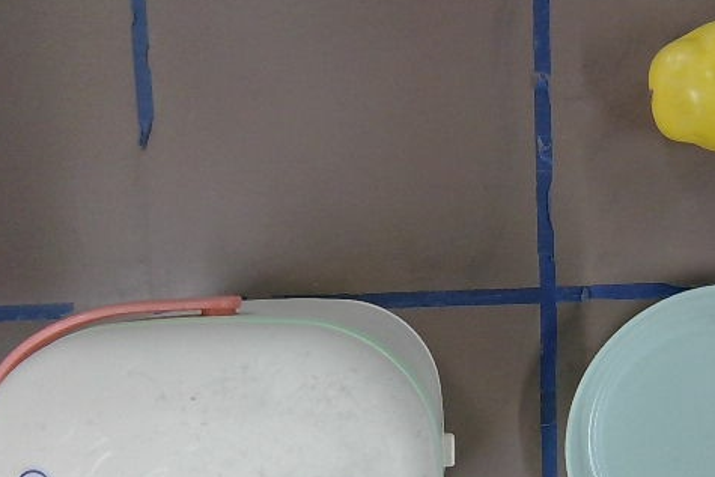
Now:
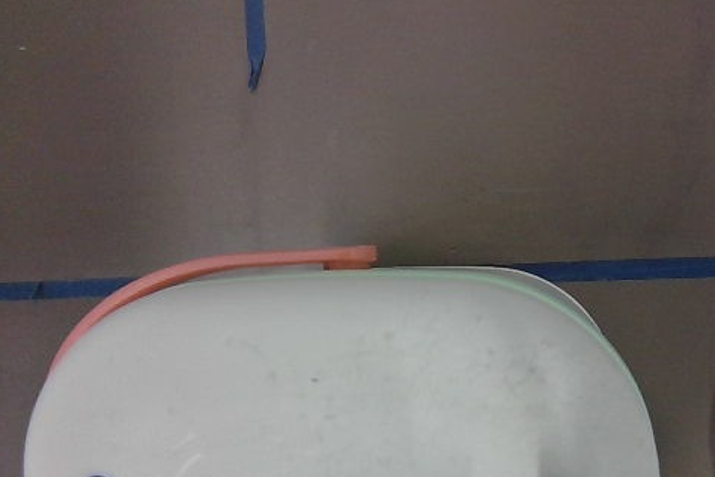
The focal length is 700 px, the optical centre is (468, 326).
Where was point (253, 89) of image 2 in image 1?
[143, 148]
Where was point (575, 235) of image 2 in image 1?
[413, 271]
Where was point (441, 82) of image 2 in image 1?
[303, 147]
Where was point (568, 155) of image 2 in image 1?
[405, 208]
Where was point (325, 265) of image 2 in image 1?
[202, 311]
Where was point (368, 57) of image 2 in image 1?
[241, 125]
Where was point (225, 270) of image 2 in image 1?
[124, 314]
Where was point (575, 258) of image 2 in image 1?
[413, 289]
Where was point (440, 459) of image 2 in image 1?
[281, 449]
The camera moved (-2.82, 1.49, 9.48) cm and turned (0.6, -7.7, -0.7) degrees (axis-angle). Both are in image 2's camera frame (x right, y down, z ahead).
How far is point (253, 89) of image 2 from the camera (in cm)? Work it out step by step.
In image 1: (143, 148)
Lens distortion: small
Corrected for the turn = (143, 148) rotated by (-0.6, 7.7, 0.7) degrees = (254, 161)
Parallax in y = 161 − 89 = 72 px
Pixels from centre = 161 − 326 = -165 px
Depth = (focal length × move down − pixels from centre × move ahead) / parallax = (700 × 1.49 − (-165) × 9.48) / 72 = (1043 − (-1564.2)) / 72 = 2607.2 / 72 = 36.2 cm
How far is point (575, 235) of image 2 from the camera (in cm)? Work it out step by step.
In image 1: (413, 271)
Lens distortion: small
Corrected for the turn = (413, 271) rotated by (-0.6, 7.7, 0.7) degrees = (508, 278)
Parallax in x = 508 − 575 = -67 px
Pixels from centre = 508 − 468 = 40 px
Depth = (focal length × move right − pixels from centre × move ahead) / parallax = (700 × (-2.82) − 40 × 9.48) / (-67) = (-1974 − 379.2) / (-67) = -2353.2 / (-67) = 35.1 cm
